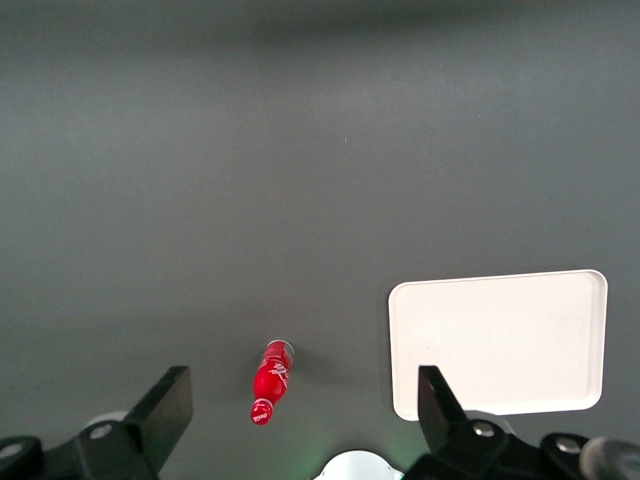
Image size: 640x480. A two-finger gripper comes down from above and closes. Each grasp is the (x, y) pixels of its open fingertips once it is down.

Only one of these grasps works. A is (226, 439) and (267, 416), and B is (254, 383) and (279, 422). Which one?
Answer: B

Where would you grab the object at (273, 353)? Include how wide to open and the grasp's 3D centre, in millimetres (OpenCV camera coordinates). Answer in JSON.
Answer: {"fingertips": [[248, 401], [275, 414]], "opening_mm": 43, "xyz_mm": [-89, 238, 544]}

